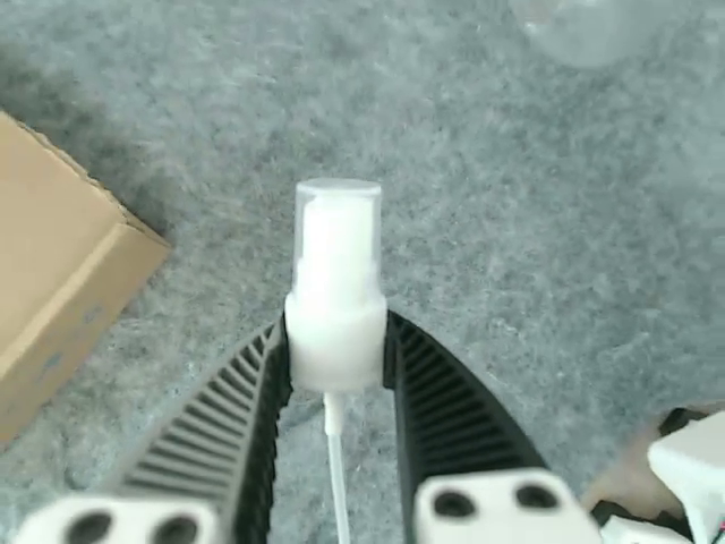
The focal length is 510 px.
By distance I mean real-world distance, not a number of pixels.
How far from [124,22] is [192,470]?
21.3 cm

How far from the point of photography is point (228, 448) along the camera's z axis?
0.278 ft

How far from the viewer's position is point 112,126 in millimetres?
221

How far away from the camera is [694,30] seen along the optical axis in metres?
0.224

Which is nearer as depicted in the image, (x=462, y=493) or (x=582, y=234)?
(x=462, y=493)

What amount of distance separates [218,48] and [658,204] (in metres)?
0.203

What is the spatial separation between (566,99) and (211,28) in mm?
158

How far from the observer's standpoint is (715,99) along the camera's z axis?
0.724 ft

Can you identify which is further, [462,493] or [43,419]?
[43,419]

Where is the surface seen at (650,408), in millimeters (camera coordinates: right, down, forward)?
(122, 56, 215)

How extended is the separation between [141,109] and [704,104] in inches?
9.59

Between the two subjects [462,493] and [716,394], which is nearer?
[462,493]

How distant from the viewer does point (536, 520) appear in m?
0.070

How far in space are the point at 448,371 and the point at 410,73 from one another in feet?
0.530

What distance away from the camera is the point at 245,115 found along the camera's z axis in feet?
0.736

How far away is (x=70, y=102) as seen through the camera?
22.0cm

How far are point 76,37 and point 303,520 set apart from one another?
0.746ft

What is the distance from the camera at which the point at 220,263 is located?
0.721 ft

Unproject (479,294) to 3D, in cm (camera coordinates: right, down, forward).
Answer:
(5.1, 0.8, 22.0)

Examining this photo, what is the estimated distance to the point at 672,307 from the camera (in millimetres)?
218

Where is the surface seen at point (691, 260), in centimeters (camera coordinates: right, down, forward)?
(14.2, -0.7, 21.9)
